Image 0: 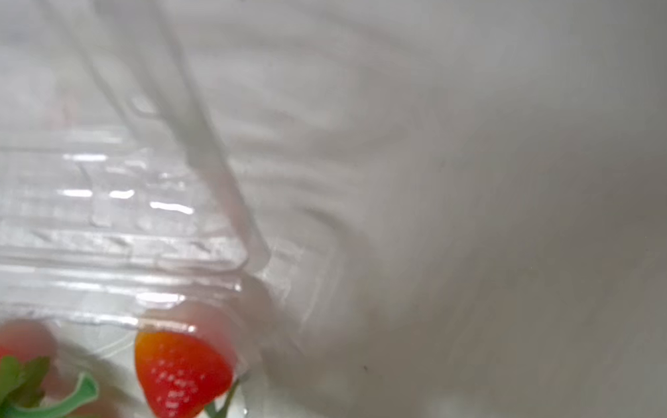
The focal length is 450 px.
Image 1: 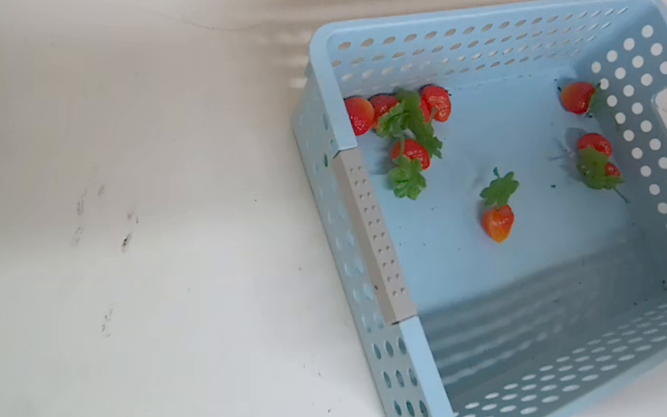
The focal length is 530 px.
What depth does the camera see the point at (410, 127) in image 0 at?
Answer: It's 9.8 cm away.
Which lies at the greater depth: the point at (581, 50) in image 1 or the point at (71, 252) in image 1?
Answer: The point at (581, 50) in image 1 lies farther out.
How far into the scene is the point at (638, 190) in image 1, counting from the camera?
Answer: The camera is 41.6 cm from the point at (638, 190) in image 1.
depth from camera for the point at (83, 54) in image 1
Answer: Depth: 30.9 cm.
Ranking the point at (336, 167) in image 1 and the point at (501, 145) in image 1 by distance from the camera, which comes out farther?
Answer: That's the point at (501, 145) in image 1.
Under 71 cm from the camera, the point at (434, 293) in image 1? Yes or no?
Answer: yes
